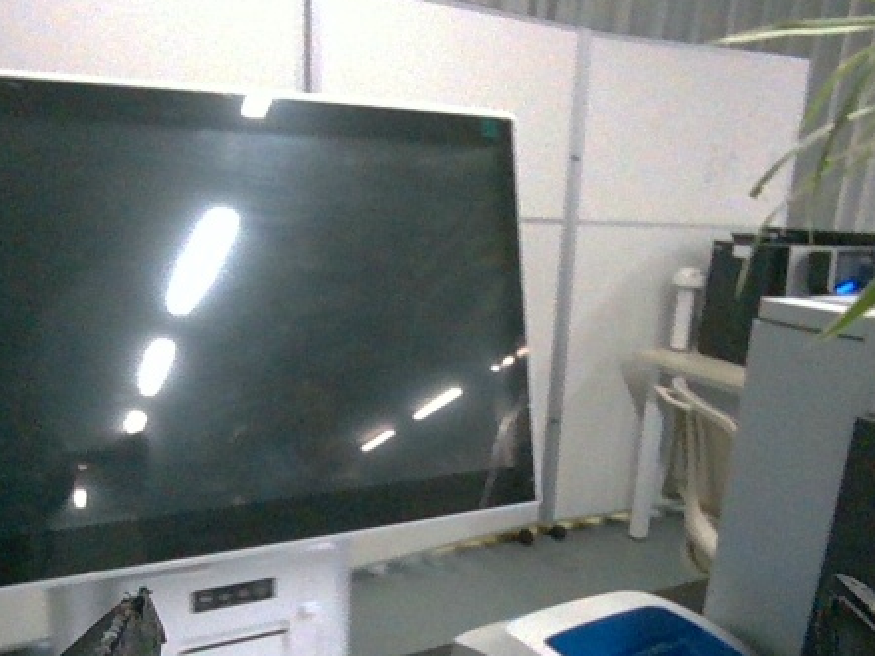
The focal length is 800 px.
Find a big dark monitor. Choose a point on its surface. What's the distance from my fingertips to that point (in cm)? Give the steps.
Where the fingertips would meet: at (483, 627), depth ≈ 10.0 cm
Big dark monitor: at (257, 307), depth ≈ 38.5 cm
Ahead = object depth − fingertip depth = 38.5 − 10.0 = 28.5 cm
Right of the fingertips ≈ -8.4 cm
Down from the fingertips ≈ -9.0 cm
Total distance = √(ahead² + right² + down²) = √(28.5² + (-8.4)² + (-9.0)²) = 31.0 cm
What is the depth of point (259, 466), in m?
0.385
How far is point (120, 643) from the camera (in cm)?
8.8
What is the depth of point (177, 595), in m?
0.416
